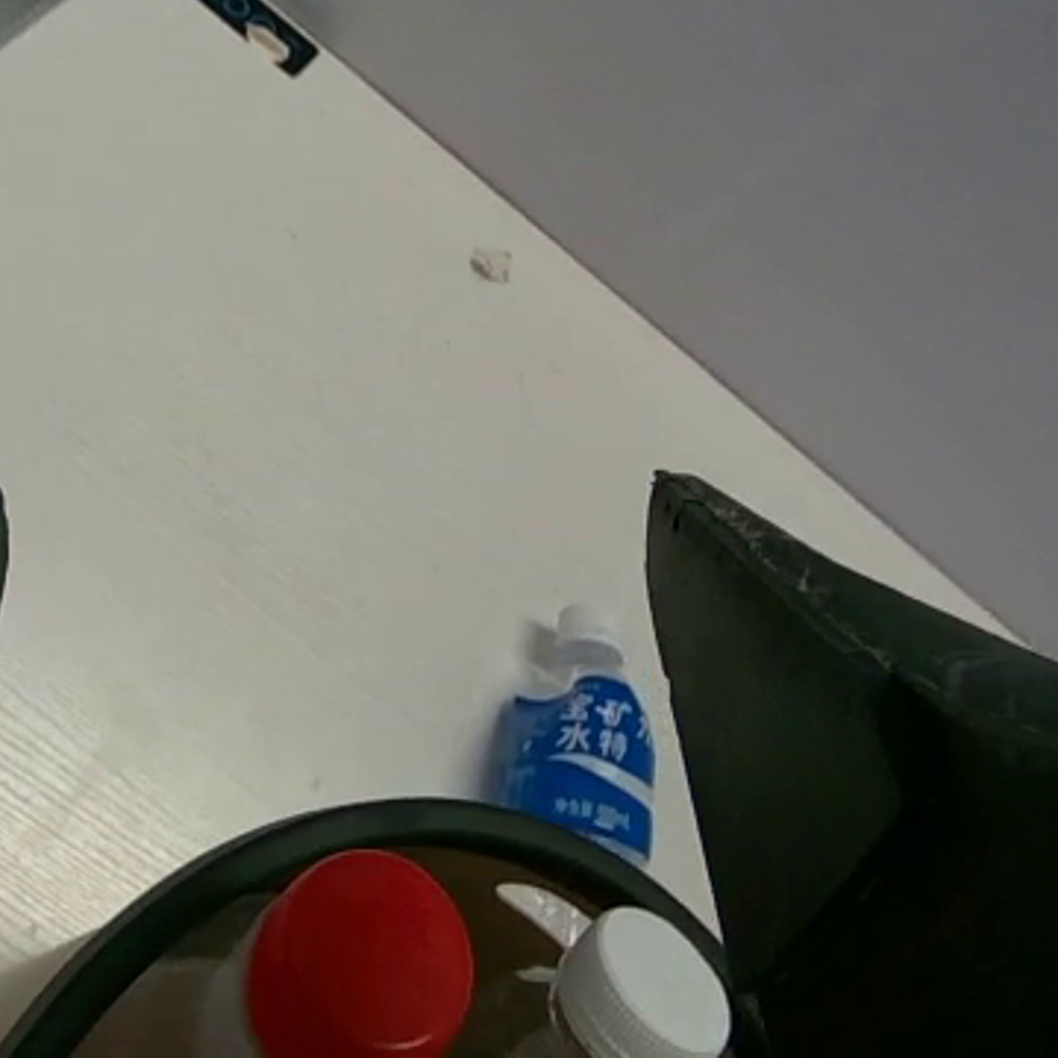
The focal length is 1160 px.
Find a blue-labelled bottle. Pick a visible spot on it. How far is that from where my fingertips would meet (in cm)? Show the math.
Where the fingertips would meet: pixel (321, 494), depth ≈ 14.9 cm
Blue-labelled bottle: pixel (577, 733), depth ≈ 48.4 cm
Ahead = object depth − fingertip depth = 48.4 − 14.9 = 33.5 cm
Right of the fingertips ≈ 9.6 cm
Down from the fingertips ≈ 13.9 cm
Total distance = √(ahead² + right² + down²) = √(33.5² + 9.6² + 13.9²) = 37.5 cm
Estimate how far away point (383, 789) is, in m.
0.492
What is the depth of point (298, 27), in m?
0.679
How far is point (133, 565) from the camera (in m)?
0.486
